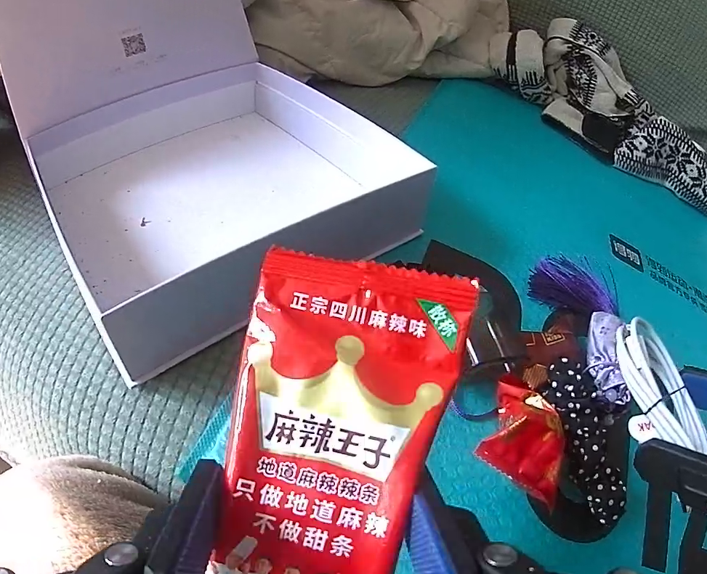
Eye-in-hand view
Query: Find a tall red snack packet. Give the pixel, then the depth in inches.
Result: [338, 460], 4 inches
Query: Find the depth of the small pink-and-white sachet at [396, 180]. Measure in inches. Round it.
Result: Not in this picture.
